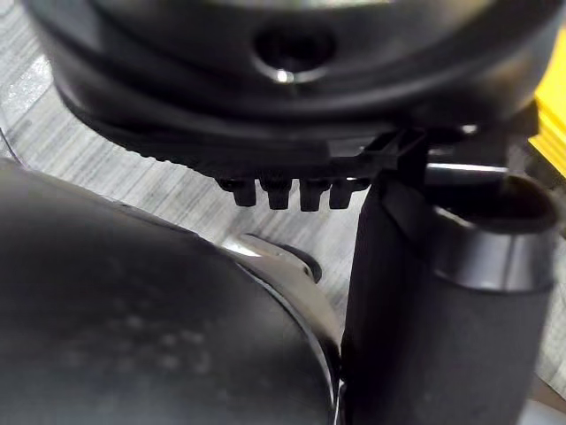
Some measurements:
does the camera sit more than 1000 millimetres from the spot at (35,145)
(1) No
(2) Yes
1
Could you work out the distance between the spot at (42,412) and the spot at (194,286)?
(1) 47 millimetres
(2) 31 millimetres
2
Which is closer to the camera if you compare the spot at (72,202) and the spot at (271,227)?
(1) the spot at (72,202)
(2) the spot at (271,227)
1
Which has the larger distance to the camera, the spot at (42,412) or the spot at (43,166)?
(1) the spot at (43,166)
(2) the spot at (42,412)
1
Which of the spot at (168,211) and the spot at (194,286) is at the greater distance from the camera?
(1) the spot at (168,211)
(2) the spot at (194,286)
1
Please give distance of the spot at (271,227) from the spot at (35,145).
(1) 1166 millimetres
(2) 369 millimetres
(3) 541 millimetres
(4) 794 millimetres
3
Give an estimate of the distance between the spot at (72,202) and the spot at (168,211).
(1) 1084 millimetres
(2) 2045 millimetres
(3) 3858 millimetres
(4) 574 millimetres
4
